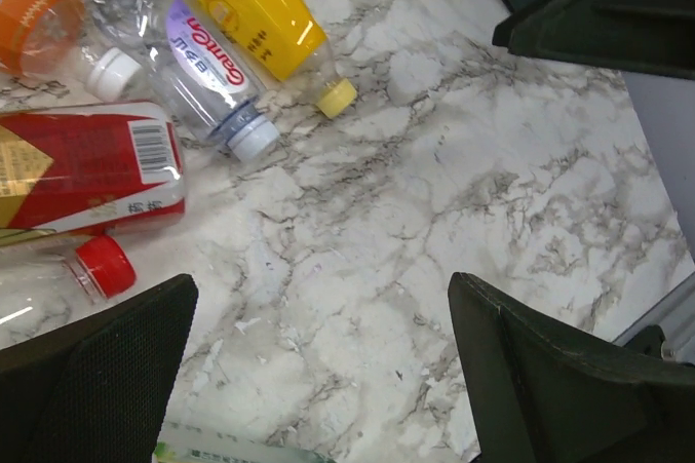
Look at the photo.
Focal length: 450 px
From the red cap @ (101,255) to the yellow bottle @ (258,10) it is 18.4 cm.
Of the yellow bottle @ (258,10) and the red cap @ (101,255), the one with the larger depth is the yellow bottle.
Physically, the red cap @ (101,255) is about 3.0 cm in length.
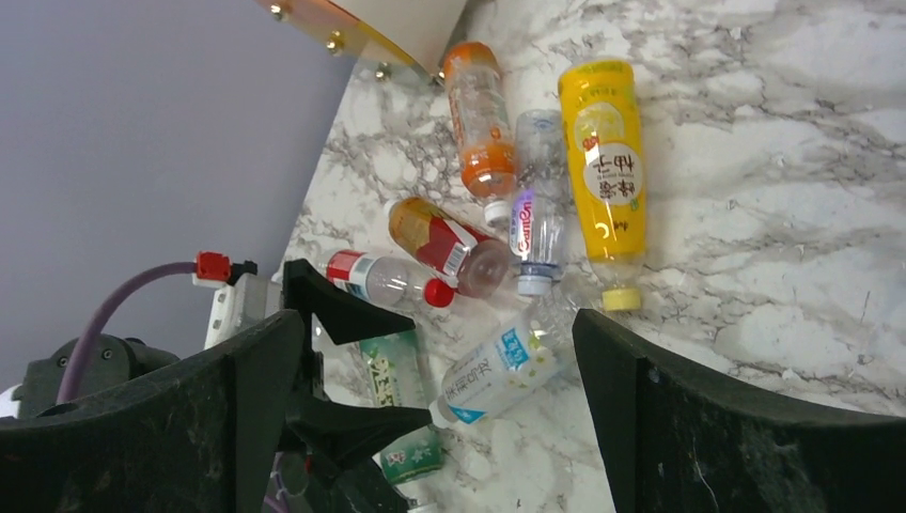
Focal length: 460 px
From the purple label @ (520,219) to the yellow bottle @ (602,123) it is 10.9 cm.
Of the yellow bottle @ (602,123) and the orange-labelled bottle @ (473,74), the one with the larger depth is the orange-labelled bottle.
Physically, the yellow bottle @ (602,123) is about 21.2 cm in length.
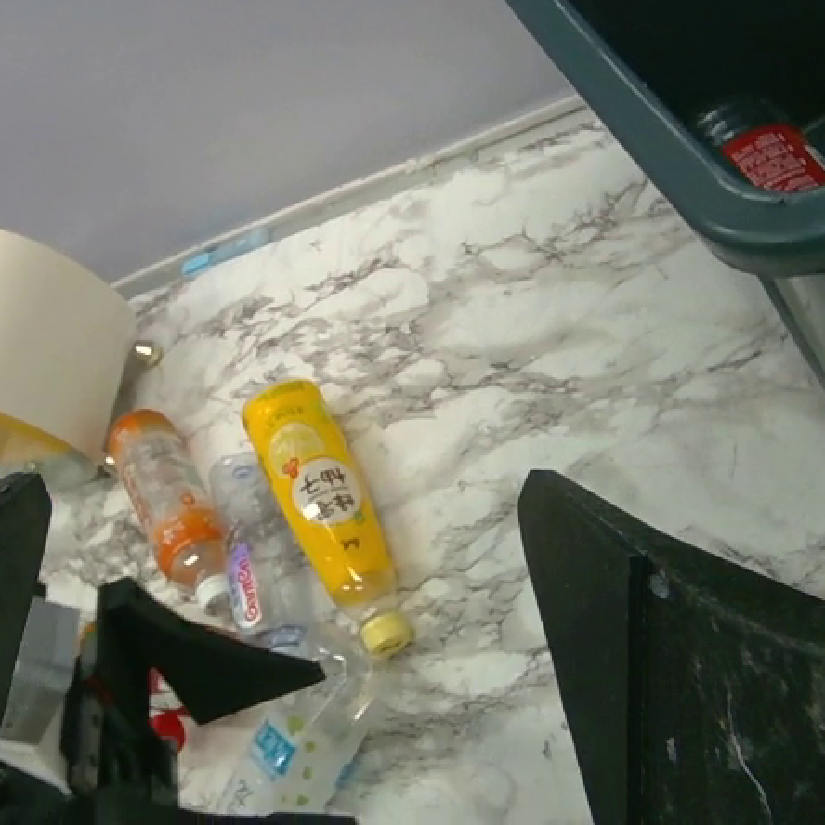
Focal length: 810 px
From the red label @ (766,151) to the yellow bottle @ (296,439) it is 34.7 cm.
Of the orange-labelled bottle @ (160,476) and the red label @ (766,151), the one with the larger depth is the orange-labelled bottle.
